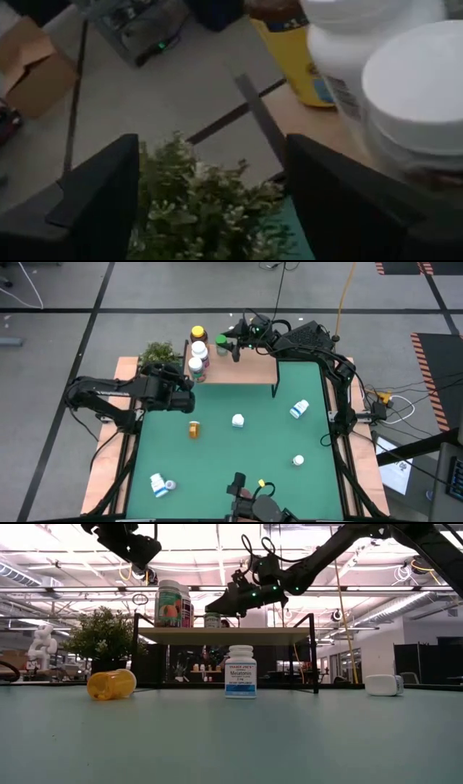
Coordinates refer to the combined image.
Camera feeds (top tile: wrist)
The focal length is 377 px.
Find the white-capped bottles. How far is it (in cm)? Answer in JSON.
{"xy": [452, 107], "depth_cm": 11.7}
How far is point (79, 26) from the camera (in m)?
4.190
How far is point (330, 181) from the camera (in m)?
0.079
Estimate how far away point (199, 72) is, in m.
2.243
